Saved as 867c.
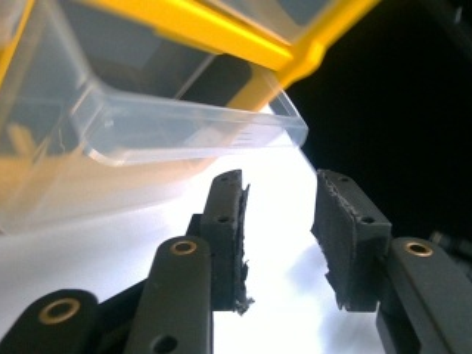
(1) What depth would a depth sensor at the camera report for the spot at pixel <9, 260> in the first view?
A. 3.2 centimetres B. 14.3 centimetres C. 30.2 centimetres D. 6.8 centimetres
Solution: B.
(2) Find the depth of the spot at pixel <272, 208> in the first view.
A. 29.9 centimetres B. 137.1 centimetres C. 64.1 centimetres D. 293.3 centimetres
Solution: A.
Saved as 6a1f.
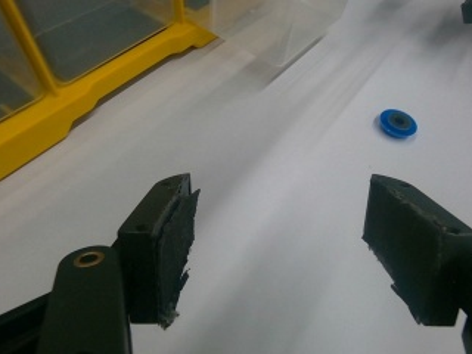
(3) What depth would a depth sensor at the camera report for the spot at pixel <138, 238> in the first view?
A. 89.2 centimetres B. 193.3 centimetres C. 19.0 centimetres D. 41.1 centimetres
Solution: C.
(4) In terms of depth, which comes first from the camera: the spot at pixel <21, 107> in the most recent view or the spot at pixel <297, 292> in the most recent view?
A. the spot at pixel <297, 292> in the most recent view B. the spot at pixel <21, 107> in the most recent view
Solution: A.
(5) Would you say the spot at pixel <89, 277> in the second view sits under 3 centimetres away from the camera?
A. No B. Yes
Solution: A.
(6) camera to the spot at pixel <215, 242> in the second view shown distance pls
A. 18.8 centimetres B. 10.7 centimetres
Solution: A.
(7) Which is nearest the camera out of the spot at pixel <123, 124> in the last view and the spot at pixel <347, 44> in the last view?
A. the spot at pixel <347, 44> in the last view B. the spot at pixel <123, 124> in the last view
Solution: B.
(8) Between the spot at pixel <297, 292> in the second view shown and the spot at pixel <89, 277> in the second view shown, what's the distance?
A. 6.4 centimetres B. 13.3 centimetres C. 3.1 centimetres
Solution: B.
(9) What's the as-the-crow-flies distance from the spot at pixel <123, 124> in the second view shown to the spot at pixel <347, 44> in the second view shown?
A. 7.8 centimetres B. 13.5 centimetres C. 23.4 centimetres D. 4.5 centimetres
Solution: C.
